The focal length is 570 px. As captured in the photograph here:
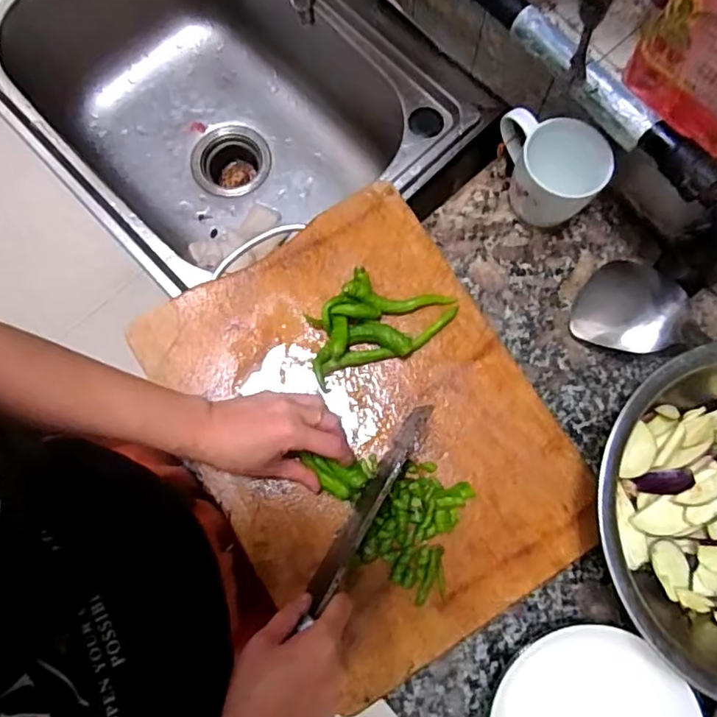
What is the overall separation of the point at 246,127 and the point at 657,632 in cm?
75.2

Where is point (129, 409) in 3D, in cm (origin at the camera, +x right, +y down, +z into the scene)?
(-16.6, 3.7, 42.0)

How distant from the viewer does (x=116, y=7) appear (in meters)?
0.837

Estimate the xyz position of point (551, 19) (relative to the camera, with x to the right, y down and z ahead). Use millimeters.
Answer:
(163, -286, 476)

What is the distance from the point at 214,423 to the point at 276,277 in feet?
0.538

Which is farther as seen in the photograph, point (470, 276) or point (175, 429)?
point (470, 276)

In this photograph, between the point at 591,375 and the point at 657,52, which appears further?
the point at 591,375

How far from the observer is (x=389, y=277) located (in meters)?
0.544

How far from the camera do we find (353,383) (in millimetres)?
529

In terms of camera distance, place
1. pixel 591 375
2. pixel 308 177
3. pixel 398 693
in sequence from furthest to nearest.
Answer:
pixel 308 177 > pixel 591 375 > pixel 398 693

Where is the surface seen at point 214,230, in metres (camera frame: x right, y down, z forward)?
(-0.191, -0.170, 0.763)

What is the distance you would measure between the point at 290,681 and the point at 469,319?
1.090 ft

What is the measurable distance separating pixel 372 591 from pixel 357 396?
0.169 m

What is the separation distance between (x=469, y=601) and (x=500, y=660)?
6.2 centimetres

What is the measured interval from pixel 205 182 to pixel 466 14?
401 millimetres

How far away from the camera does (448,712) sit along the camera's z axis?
0.492m

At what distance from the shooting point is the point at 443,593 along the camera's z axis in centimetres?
49.1

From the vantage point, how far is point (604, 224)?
1.875 feet

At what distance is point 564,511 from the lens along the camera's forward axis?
0.504 meters

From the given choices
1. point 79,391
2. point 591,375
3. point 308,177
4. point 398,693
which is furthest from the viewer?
point 308,177

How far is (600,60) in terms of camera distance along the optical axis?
0.473m

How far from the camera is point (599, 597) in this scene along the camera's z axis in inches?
20.00

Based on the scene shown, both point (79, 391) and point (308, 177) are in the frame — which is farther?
point (308, 177)
